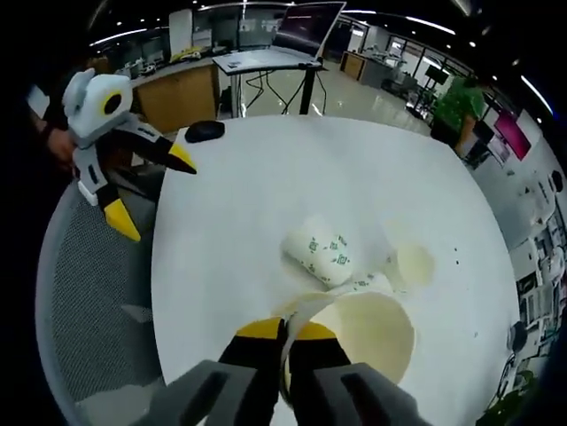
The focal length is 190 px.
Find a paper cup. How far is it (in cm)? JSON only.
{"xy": [320, 248], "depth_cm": 20.5}
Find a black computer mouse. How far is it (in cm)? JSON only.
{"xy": [201, 130], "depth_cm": 35.4}
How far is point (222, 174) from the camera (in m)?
0.322
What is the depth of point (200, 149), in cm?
35.3
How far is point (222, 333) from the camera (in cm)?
19.9
